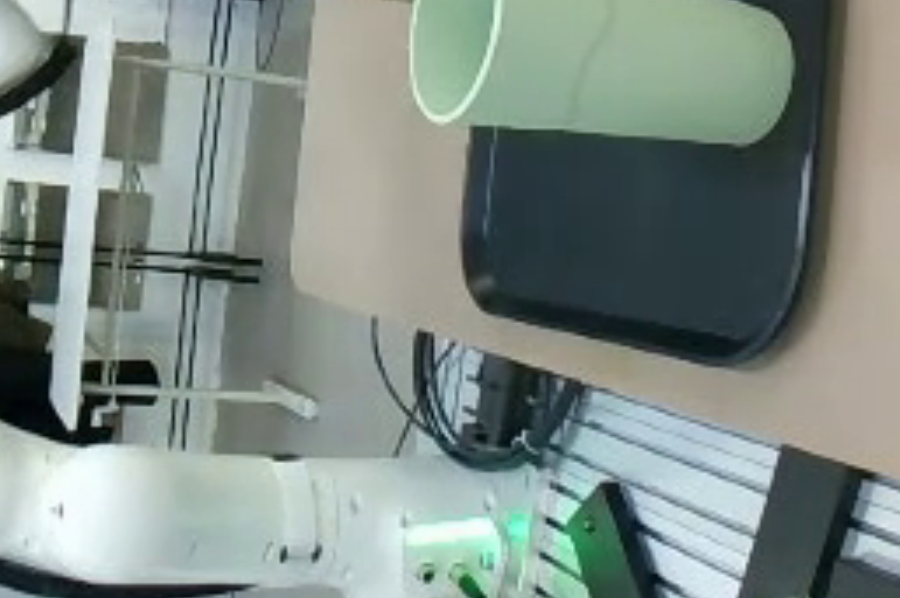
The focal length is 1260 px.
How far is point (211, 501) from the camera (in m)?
0.981
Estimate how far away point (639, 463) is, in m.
0.894
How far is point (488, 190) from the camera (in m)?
0.823
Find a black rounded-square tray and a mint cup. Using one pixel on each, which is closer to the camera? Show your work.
Black rounded-square tray: pixel (667, 246), depth ≈ 62.9 cm
Mint cup: pixel (548, 36), depth ≈ 48.4 cm
Depths: 48.4 < 62.9
Answer: mint cup
